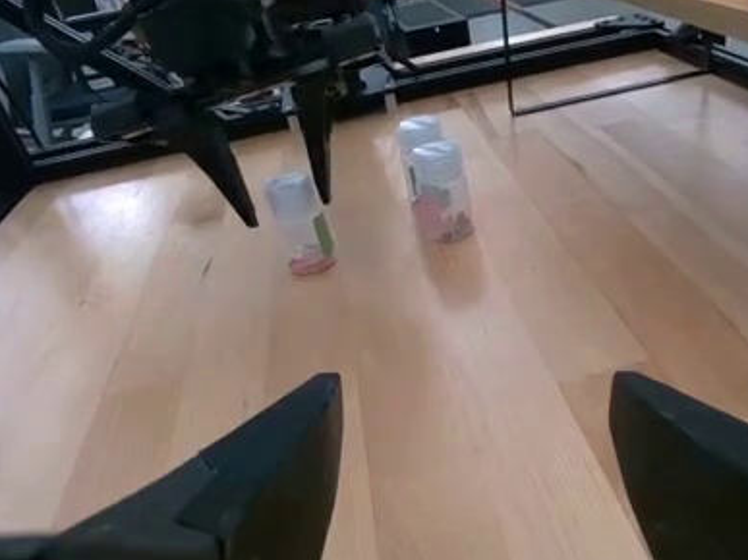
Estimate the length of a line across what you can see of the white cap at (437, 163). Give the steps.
Real size ~ 3.2 cm
Edge pixels: (412, 163), (462, 163)
Size in the image = 462 - 412 = 50 px
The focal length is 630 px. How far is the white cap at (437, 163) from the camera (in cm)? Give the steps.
Distance from the camera = focal length * real size / size in the image = 630 * 3.2 / 50 = 40.3 cm
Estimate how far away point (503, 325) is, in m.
0.339
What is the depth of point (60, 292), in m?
0.459
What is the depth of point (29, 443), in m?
0.322
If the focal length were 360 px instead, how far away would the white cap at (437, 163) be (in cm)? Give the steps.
Distance from the camera = focal length * real size / size in the image = 360 * 3.2 / 50 = 23.0 cm
